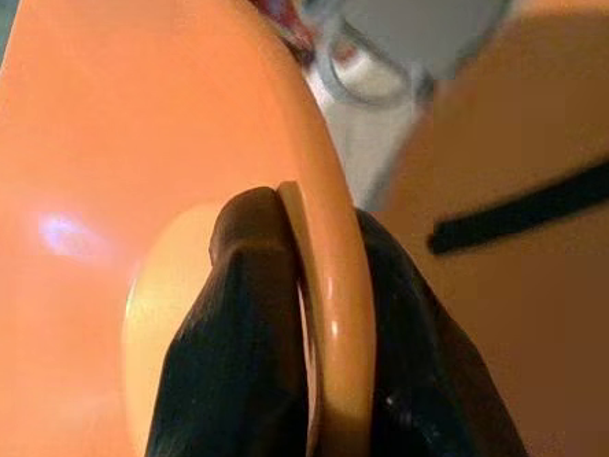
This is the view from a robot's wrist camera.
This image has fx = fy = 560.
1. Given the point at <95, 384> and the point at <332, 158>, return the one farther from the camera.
It's the point at <95, 384>.
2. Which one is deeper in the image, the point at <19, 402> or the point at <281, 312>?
It's the point at <19, 402>.
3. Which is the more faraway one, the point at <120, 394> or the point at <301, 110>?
My answer is the point at <120, 394>.
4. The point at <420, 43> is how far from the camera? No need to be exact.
It's 277 mm away.
